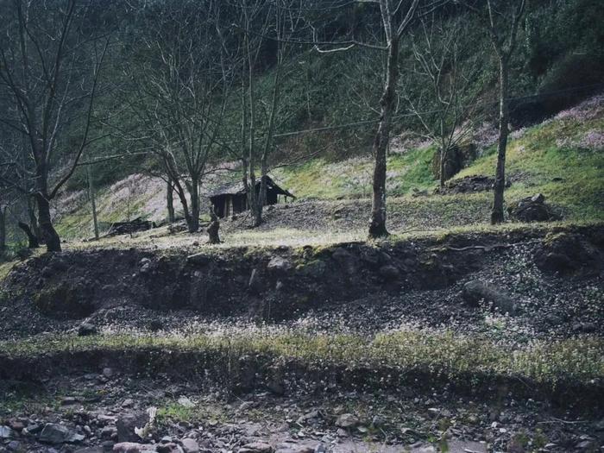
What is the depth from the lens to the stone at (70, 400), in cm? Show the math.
Edge pixels: (60, 401), (79, 400)
Actual size across the line of sight ~ 38.2 cm
Size in the image = sqrt((79 - 60)**2 + (401 - 400)**2) = 19 px
Focal length ~ 510 px
Distance = focal length * actual size / size in the image = 510 * 38.2 / 19 = 1025.4 cm
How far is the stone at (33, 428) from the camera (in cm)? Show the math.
Edge pixels: (22, 429), (44, 427)
Actual size across the line of sight ~ 37.7 cm
Size in the image = sqrt((44 - 22)**2 + (429 - 427)**2) = 22 px
Distance = focal length * actual size / size in the image = 510 * 37.7 / 22 = 874.0 cm
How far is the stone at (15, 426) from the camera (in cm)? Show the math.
Edge pixels: (8, 423), (25, 427)
Actual size across the line of sight ~ 28.7 cm
Size in the image = sqrt((25 - 8)**2 + (427 - 423)**2) = 17 px
Distance = focal length * actual size / size in the image = 510 * 28.7 / 17 = 861.0 cm
